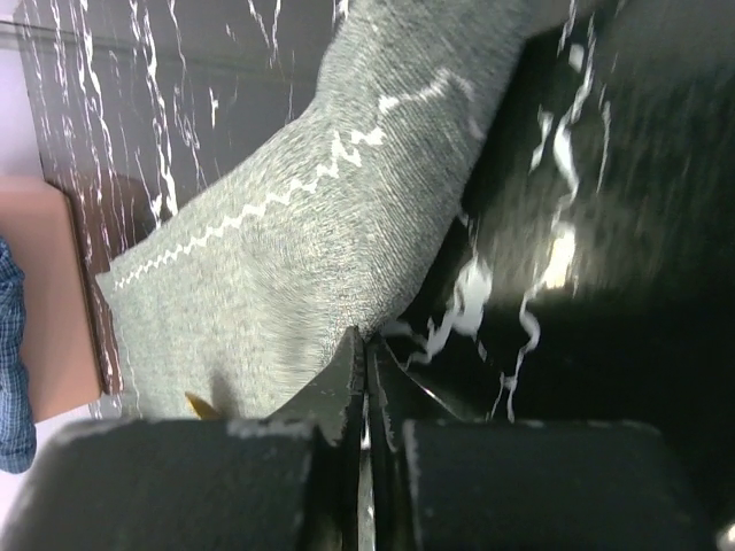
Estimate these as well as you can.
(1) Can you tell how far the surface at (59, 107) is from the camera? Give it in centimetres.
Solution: 47.4
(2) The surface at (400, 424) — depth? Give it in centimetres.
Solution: 7.2
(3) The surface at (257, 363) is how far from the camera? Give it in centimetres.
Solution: 22.0
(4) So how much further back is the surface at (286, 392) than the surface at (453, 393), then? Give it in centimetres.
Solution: 7.0
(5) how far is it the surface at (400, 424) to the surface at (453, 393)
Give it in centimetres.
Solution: 6.3
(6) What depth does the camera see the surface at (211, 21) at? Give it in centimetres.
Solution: 19.5
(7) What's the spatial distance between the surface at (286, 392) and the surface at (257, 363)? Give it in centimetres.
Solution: 2.8
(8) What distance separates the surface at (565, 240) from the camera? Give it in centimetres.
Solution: 9.8
